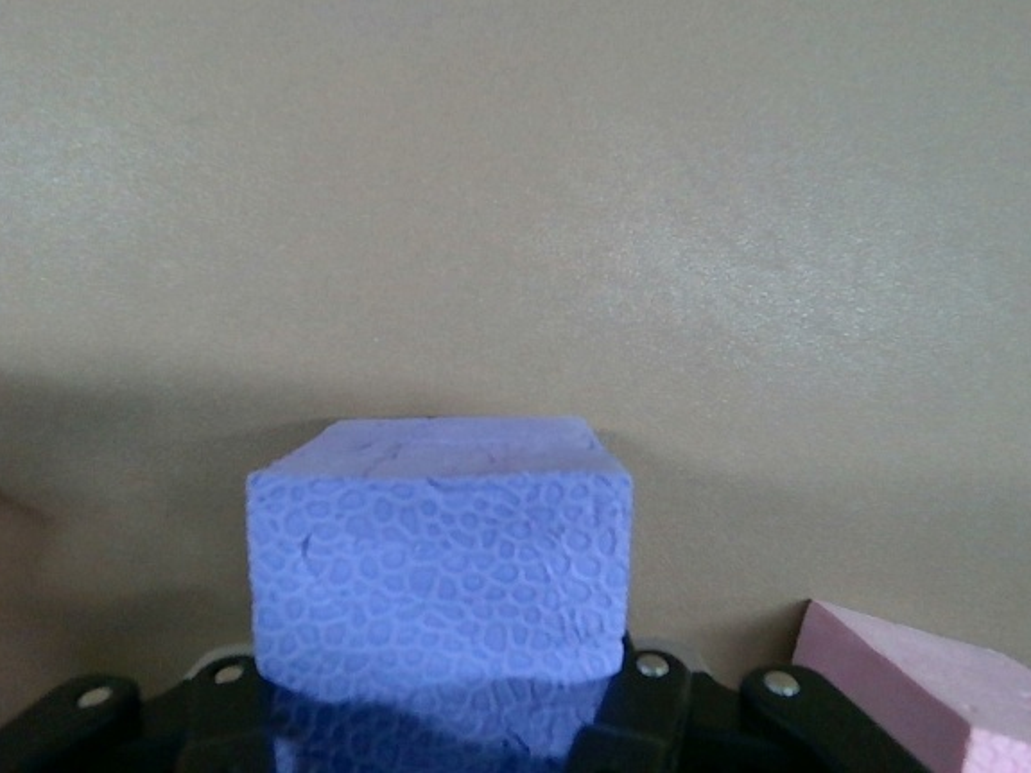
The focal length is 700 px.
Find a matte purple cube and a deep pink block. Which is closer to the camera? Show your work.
Matte purple cube: at (441, 549), depth ≈ 10.8 cm
Deep pink block: at (972, 711), depth ≈ 13.6 cm
Compare the depths: 10.8 < 13.6
Closer to the camera: matte purple cube
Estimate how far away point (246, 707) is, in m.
0.101
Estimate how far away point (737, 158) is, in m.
0.187
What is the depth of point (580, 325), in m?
0.186
